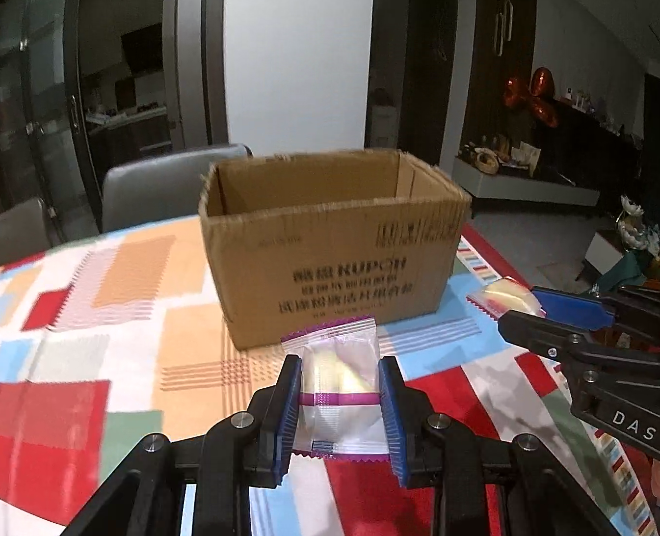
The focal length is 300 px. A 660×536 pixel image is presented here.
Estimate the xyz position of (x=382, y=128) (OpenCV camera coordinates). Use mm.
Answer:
(591, -1614, 3194)

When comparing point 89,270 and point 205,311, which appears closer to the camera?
point 205,311

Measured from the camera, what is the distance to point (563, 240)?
2014 mm

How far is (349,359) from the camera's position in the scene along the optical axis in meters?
0.12

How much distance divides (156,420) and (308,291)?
0.19 m

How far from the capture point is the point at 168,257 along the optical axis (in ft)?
1.40

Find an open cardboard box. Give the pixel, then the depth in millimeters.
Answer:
(334, 249), 243 millimeters

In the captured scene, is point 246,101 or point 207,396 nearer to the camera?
point 207,396

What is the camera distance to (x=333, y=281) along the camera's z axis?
0.26 metres

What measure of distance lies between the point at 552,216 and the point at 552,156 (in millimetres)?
600

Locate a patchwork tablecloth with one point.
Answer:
(74,337)

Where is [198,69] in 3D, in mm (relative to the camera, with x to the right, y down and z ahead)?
(-569, -859, 1003)

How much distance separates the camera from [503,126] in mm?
2072

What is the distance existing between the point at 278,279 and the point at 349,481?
175 millimetres

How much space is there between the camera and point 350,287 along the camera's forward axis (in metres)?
0.27

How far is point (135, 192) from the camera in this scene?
1.790ft

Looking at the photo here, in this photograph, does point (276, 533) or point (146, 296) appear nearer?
point (276, 533)

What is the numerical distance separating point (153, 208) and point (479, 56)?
7.953ft

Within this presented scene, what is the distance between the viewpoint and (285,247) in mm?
231
